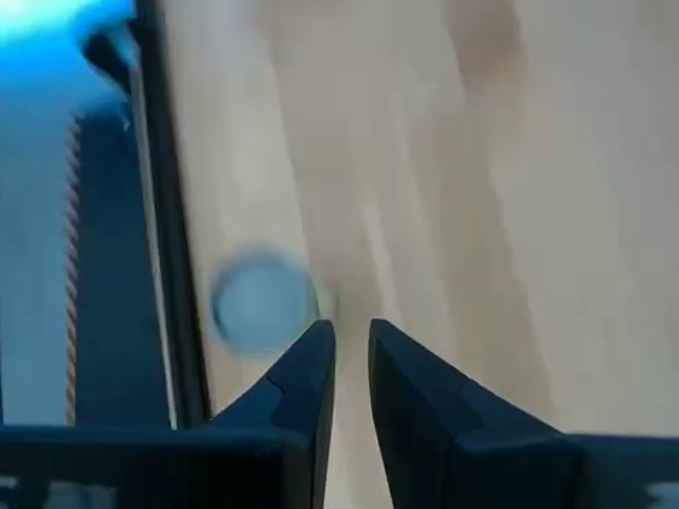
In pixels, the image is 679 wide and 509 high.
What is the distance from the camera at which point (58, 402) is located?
1.353 m

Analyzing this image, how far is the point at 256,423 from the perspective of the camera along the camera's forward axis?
0.192 feet

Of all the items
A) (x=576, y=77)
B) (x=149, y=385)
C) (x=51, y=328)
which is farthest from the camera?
(x=51, y=328)

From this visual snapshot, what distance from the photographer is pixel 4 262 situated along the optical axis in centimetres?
150.1

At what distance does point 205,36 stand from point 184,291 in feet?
0.768

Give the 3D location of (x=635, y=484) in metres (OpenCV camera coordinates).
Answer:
(0.023, 0.018, 0.037)

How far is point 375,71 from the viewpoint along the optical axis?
1.192 ft

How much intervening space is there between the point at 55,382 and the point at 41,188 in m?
0.669

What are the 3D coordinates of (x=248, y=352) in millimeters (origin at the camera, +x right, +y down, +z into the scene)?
(-54, 57, 264)

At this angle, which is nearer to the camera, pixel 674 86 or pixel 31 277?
pixel 674 86

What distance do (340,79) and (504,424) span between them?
1.146ft

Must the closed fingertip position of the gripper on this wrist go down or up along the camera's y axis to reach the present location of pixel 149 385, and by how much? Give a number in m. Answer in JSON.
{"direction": "down", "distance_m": 0.085}

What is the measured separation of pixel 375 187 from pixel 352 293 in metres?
0.081

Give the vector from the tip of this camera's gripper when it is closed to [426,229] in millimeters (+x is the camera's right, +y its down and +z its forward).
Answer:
(60, -38, 224)

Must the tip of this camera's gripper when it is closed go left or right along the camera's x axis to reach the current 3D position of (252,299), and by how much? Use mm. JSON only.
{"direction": "left", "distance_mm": 54}

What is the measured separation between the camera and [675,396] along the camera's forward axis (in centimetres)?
28.3

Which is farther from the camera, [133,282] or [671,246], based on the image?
[133,282]

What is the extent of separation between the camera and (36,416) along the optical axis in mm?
1364

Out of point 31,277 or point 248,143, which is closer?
point 248,143

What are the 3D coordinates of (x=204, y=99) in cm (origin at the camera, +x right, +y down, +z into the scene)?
(-12.0, -13.7, 39.7)

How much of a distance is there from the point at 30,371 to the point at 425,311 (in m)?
1.549

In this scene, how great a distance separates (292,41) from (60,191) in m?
1.443

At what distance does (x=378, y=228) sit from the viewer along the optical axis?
34.2 centimetres

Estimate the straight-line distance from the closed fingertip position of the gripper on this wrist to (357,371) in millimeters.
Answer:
228

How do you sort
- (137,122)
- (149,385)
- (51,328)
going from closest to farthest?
(149,385)
(137,122)
(51,328)

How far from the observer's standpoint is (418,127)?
0.347 metres

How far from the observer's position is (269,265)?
27.5 cm
